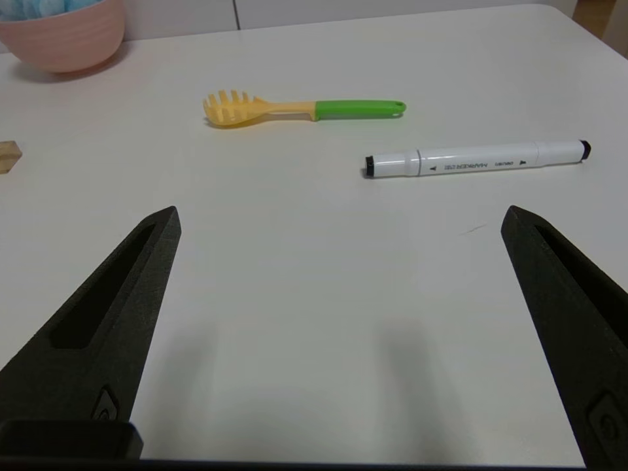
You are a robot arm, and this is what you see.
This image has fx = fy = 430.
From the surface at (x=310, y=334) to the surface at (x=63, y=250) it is 181 millimetres.
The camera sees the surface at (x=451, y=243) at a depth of 256 millimetres.
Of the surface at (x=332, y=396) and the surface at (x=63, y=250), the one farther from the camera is the surface at (x=63, y=250).
